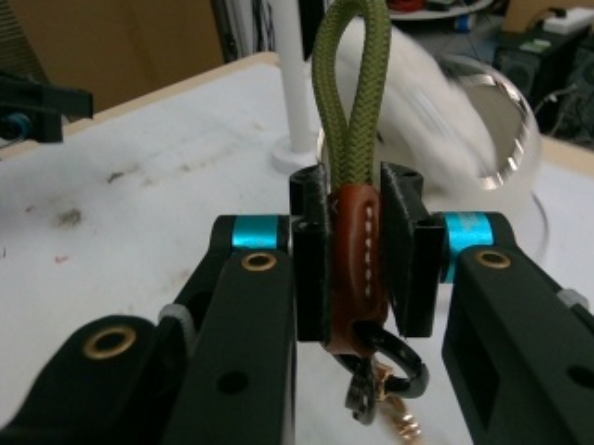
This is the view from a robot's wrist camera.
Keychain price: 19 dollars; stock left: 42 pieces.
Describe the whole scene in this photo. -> A robotic gripper holds a looped cord keychain above a worn, stained table. Behind it are an upright pole and a rounded container with a shiny rim, with a blurry pale shape in front of it. Cables and dark equipment can be seen in the cluttered background.
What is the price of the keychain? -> The keychain costs 19 dollars.
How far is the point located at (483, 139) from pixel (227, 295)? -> Roughly 0.171 m in a straight line.
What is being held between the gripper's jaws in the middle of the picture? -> It is a cord loop keychain with a stitched leather sleeve and a metal clasp.
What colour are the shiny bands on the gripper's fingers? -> Bright turquoise blue.
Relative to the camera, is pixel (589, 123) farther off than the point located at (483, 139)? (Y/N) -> Y
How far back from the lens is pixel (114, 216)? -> Estimated at 0.368 m.
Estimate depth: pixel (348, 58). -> That's 0.199 m.
